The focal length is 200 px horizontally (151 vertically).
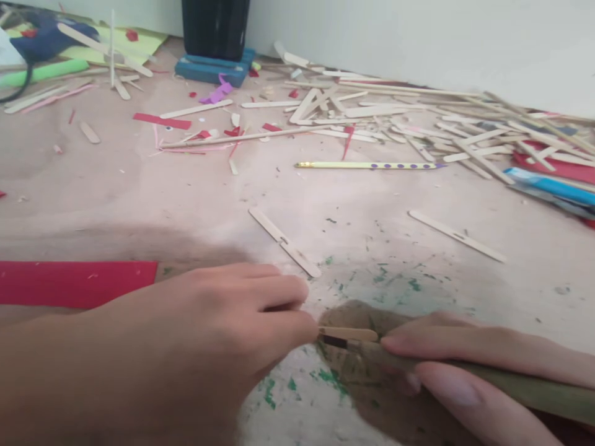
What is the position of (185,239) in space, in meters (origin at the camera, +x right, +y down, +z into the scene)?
(-0.090, 0.019, 0.146)

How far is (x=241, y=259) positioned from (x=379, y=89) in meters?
0.354

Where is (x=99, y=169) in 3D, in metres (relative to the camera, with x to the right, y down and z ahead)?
(-0.181, -0.067, 0.142)

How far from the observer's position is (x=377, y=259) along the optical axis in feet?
0.650

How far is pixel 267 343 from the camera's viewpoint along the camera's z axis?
0.077 meters

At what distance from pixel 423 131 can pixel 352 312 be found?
288mm

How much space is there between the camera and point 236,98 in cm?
23.7

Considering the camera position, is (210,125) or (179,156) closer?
(179,156)

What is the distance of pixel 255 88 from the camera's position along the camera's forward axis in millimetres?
254

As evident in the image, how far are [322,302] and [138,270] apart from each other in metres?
0.143

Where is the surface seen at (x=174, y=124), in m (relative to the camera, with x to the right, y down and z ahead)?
(-0.133, -0.146, 0.191)

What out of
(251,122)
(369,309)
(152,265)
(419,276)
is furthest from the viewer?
(251,122)

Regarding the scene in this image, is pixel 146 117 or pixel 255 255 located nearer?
pixel 255 255

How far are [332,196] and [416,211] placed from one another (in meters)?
0.083

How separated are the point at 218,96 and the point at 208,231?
0.738ft

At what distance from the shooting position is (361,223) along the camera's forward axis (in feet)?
0.693

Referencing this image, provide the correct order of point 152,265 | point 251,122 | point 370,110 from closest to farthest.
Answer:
1. point 152,265
2. point 251,122
3. point 370,110

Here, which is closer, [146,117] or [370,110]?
[146,117]

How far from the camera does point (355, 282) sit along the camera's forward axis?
18.2 cm

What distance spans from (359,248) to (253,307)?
130 millimetres

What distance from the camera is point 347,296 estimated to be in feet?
0.572

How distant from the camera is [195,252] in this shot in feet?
0.477

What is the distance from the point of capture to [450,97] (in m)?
0.355
